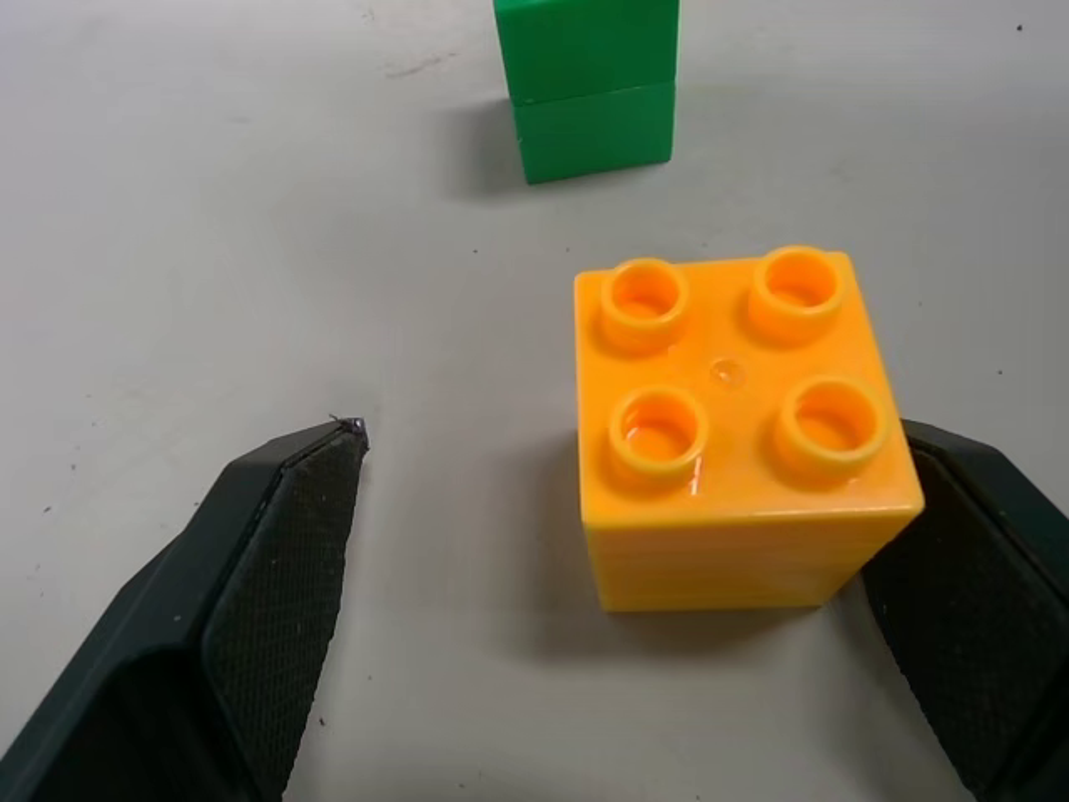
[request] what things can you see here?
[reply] an orange toy brick, a green block, black gripper fingers
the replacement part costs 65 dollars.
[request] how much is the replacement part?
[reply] it costs 65 dollars.
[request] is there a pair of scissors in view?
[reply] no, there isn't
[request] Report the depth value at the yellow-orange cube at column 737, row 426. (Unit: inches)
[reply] 2.8 in from the camera.
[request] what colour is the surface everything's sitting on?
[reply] light grey
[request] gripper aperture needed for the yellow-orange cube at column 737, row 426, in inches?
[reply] It's about 1.4 in across.
